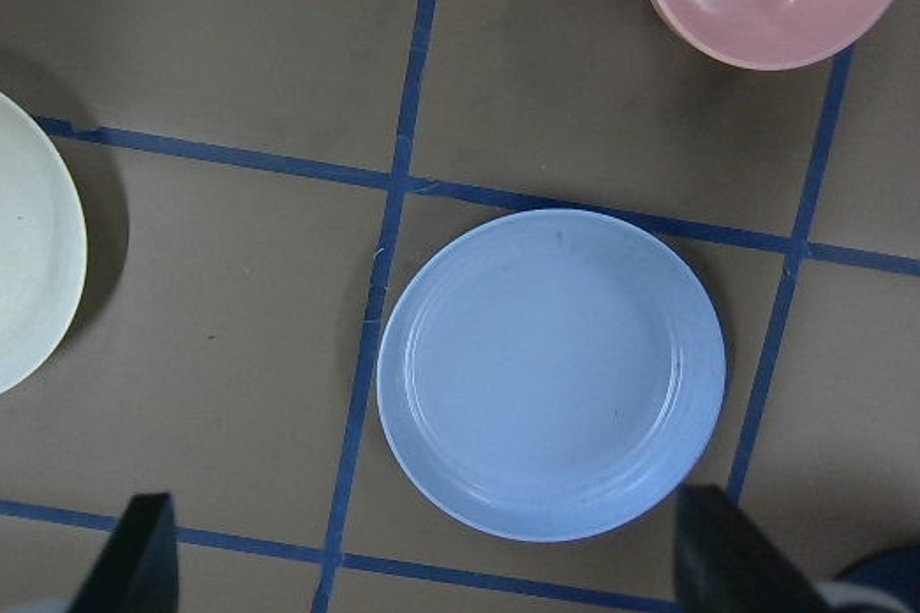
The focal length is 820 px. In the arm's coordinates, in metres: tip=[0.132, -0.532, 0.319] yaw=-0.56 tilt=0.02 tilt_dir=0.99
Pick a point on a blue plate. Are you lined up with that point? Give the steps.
Blue plate: at (550, 374)
Going straight down, the gripper lands at: (381, 260)
Error right in the image ~ 0.100 m
Error up in the image ~ -0.072 m
Image right, in the arm's axes = (cos(yaw), sin(yaw)) = (cos(-0.56), sin(-0.56)) = (0.847, -0.531)
Image up, in the arm's axes = (-sin(yaw), cos(yaw)) = (0.531, 0.847)
Move = error right * image right + error up * image up = 0.100 * (0.847, -0.531) + (-0.072) * (0.531, 0.847) = (0.046, -0.114) m
New position = tip + move = (0.132, -0.532) + (0.046, -0.114) = (0.178, -0.646) m
Distance to move = sqrt(0.046**2 + (-0.114)**2) = 0.123 m
Lined up (within 0.02 m)? 0.123 >= 0.02, so no
